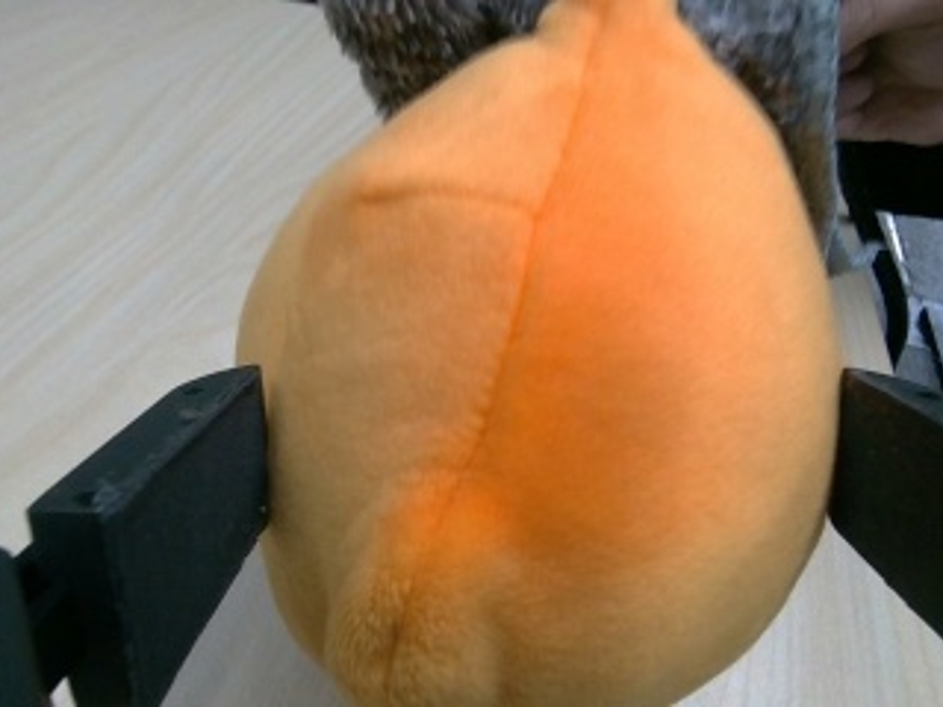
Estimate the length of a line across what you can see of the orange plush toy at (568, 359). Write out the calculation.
Real span ≈ 7.6 cm
Edge pixels: (267, 400), (828, 324)
Apparent span = √((828 - 267)² + (400 - 324)²) = 566 px
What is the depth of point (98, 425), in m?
0.190
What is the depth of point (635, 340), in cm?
6.8
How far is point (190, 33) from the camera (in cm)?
40.3
